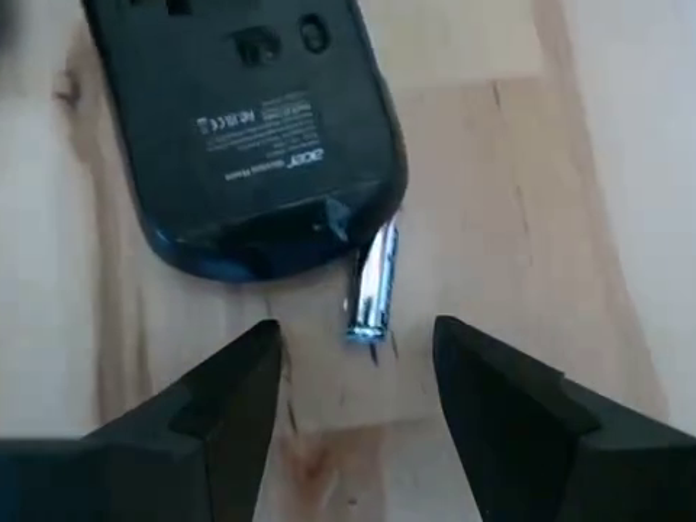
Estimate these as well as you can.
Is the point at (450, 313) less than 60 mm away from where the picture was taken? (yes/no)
No.
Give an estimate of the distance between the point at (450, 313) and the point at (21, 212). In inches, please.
4.2 in.
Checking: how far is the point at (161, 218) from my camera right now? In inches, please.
3.6 in.
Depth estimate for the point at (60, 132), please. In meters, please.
0.113 m.
